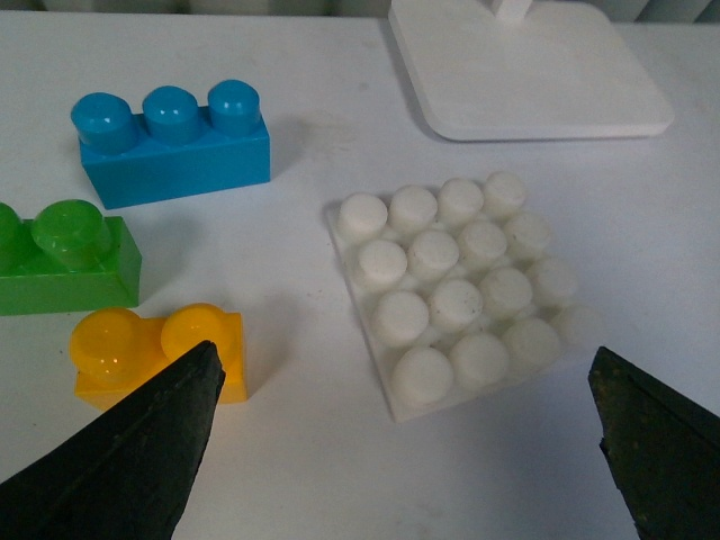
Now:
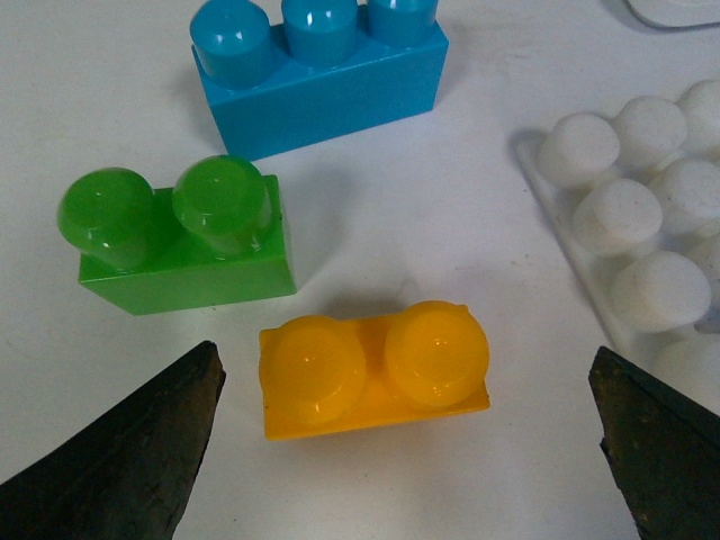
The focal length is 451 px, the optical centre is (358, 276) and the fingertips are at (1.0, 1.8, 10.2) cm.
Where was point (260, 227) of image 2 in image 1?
[101, 252]
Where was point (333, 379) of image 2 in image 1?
[119, 345]
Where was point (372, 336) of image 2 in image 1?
[158, 325]
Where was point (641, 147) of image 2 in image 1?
[403, 219]
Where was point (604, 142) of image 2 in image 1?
[375, 213]
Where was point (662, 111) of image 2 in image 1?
[420, 196]
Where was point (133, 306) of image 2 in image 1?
out of view
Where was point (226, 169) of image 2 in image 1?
[74, 208]
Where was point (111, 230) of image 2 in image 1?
out of view
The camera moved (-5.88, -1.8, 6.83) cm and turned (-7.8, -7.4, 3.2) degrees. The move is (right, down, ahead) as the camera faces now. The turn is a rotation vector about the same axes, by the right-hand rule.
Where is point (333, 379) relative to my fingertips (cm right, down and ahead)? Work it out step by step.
Same point in image 1: (119, 345)
Lens distortion: small
Corrected for the turn = (119, 345) rotated by (7.8, 7.4, -3.2) degrees = (194, 292)
Disparity in x = 194 − 333 = -139 px
Pixels from centre = 194 − 358 = -164 px
Depth = (focal length × move right − pixels from centre × move ahead) ÷ disparity = (451 × (-5.88) − (-164) × 6.83) ÷ (-139) = (-2651.88 − (-1120.12)) ÷ (-139) = -1531.76 ÷ (-139) = 11.0 cm
Right of the camera = (x − centre x) × depth ÷ focal length = (333 − 358) × 11.0 ÷ 451 = -0.6 cm
Down from the camera = (y − centre y) × depth ÷ focal length = (379 − 276) × 11.0 ÷ 451 = 2.5 cm
Offset = (right, down, depth) − fingertips = (-0.6, 2.5, 11.0) − (1.0, 1.8, 10.2) = (-1.6, 0.7, 0.8) cm
Between the fingers? maybe
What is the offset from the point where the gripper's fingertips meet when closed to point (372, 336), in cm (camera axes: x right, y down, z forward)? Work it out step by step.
Same point in image 1: (158, 325)
Lens distortion: small
Corrected for the turn = (158, 325) rotated by (7.8, 7.4, -3.2) degrees = (227, 271)
Disparity in x = 227 − 372 = -145 px
Pixels from centre = 227 − 358 = -131 px
Depth = (focal length × move right − pixels from centre × move ahead) ÷ disparity = (451 × (-5.88) − (-131) × 6.83) ÷ (-145) = (-2651.88 − (-894.73)) ÷ (-145) = -1757.15 ÷ (-145) = 12.1 cm
Right of the camera = (x − centre x) × depth ÷ focal length = (372 − 358) × 12.1 ÷ 451 = 0.4 cm
Down from the camera = (y − centre y) × depth ÷ focal length = (336 − 276) × 12.1 ÷ 451 = 1.6 cm
Offset = (right, down, depth) − fingertips = (0.4, 1.6, 12.1) − (1.0, 1.8, 10.2) = (-0.6, -0.2, 1.9) cm
Between the fingers? no
